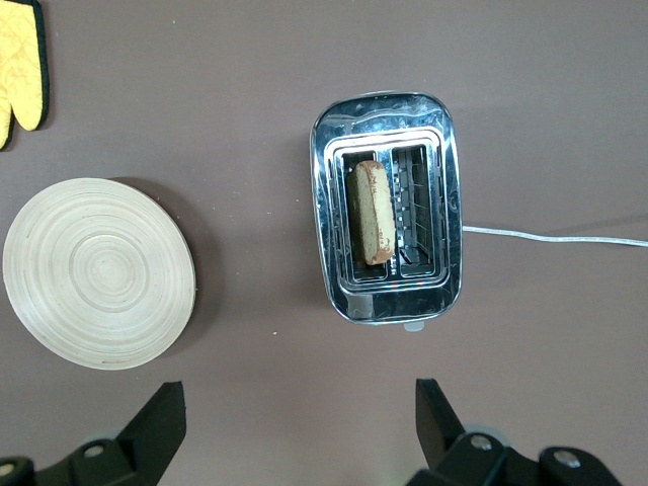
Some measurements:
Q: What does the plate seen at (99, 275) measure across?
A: about 30.7 cm
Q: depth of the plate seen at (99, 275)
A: about 62.4 cm
